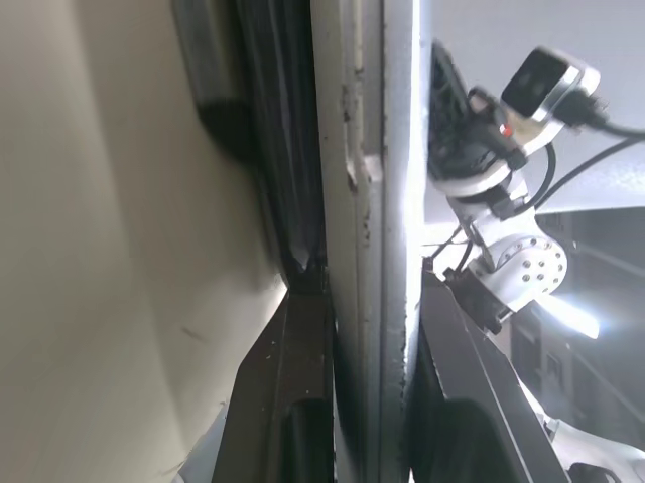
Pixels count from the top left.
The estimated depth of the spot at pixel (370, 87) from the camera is 0.053 meters.
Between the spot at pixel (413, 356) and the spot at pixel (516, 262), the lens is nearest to the spot at pixel (413, 356).
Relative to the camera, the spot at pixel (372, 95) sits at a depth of 0.053 meters.
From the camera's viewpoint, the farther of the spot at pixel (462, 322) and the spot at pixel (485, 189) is the spot at pixel (485, 189).
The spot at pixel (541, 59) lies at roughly 0.266 meters from the camera.
